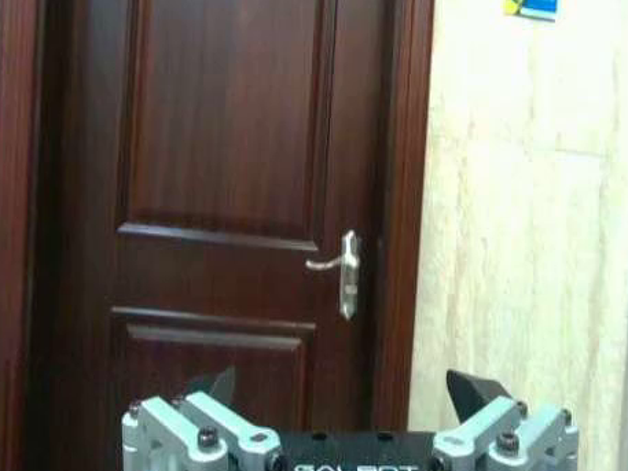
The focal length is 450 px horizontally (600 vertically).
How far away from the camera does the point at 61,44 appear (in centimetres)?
91.3

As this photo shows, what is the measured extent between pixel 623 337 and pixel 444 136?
1.730ft

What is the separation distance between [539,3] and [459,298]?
1.666 ft

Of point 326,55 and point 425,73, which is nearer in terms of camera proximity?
point 425,73

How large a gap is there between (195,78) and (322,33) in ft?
0.951

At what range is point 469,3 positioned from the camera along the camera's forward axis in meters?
0.938

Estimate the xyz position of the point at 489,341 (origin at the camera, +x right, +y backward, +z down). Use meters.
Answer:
(0.375, -0.948, 0.169)

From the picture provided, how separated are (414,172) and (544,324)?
386mm

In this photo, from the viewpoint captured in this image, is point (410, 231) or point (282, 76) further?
point (282, 76)

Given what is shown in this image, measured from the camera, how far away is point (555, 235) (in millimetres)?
960

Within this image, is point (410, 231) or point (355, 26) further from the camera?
point (355, 26)

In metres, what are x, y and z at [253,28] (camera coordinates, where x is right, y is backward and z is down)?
(-0.133, -0.990, -0.345)

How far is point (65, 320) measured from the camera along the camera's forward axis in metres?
0.954

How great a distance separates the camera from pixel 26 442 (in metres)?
0.881

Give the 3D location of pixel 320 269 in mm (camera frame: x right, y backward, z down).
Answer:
(16, -1000, 57)

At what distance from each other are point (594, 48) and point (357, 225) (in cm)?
59.1

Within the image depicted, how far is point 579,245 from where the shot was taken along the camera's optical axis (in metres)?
0.966

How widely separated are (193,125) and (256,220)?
0.207 m

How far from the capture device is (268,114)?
0.994 m

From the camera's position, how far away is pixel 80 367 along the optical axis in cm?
96.0

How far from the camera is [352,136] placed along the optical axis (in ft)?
3.315
